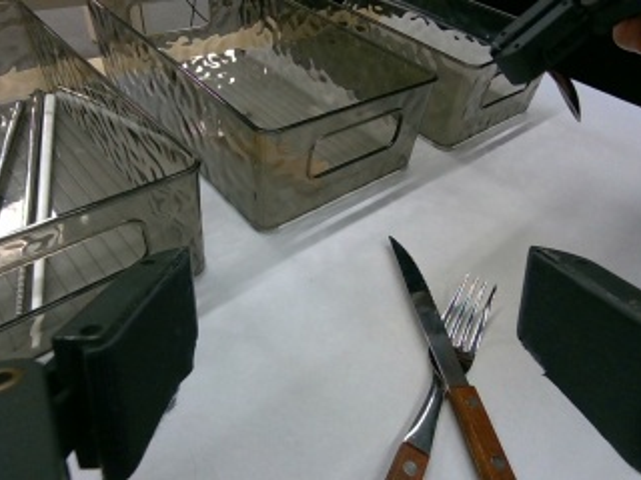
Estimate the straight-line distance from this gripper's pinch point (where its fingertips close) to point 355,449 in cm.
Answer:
11.8

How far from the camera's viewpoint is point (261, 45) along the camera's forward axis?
17.79 inches

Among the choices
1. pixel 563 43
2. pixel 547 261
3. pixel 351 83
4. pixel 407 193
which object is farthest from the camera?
pixel 351 83

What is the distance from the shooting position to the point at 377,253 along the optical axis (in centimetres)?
28.4

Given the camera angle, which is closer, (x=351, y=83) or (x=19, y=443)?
(x=19, y=443)

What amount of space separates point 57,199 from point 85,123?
0.073 metres

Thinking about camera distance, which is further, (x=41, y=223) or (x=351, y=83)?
(x=351, y=83)

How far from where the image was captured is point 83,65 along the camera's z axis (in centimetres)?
27.3

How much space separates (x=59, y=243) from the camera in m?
0.176

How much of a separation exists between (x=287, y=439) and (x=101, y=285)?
11.1cm

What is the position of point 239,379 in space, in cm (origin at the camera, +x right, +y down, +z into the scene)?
(-4.0, 6.8, 21.2)

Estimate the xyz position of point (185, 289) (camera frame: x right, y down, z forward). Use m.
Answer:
(-0.028, 0.010, 0.091)

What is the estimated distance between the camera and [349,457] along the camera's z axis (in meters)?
0.191

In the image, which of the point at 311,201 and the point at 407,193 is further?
the point at 407,193

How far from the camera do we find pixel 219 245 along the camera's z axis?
27.4cm

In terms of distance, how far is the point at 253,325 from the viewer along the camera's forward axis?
0.234 m

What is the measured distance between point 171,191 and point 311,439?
5.11 inches

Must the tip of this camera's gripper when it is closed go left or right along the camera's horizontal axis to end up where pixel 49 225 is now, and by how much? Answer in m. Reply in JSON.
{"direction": "left", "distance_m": 0.116}

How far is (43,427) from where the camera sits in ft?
0.169

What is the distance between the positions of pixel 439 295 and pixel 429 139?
17.6cm

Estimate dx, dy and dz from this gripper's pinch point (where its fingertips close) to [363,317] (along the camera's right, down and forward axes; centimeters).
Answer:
(1.4, 3.6, 13.3)

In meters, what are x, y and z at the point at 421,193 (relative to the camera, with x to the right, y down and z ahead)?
(0.078, -0.036, 0.335)

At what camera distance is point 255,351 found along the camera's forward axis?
0.733 ft

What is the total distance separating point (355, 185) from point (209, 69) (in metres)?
0.227

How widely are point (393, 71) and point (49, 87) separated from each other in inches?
11.24

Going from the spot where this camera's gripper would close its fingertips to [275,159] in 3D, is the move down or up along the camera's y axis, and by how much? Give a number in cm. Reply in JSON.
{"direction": "up", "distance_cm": 5.4}

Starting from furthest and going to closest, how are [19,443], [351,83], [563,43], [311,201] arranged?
[351,83] > [311,201] > [563,43] > [19,443]
